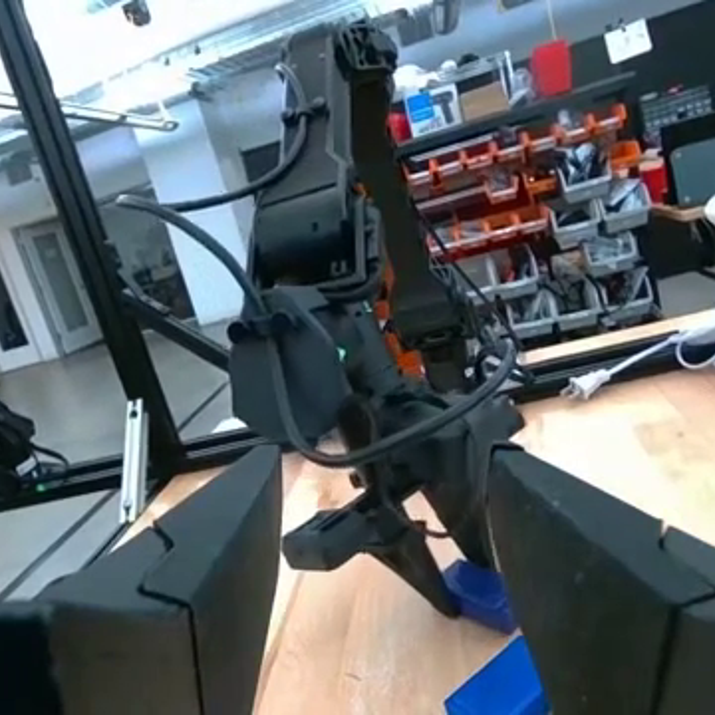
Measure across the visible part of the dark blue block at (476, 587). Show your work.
True size ≈ 4.6 cm
Edges: (463, 561), (498, 630)
Apparent size = √((498 - 463)² + (630 - 561)²) = 77 px
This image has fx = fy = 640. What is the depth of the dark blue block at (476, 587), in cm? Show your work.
Distance = focal length × true size / apparent size = 640 × 4.6 / 77 = 38.2 cm
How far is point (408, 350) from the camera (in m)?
0.717
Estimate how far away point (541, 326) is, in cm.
224.8
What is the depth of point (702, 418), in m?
0.552
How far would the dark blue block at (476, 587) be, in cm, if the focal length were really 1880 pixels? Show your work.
Distance = focal length × true size / apparent size = 1880 × 4.6 / 77 = 112.3 cm
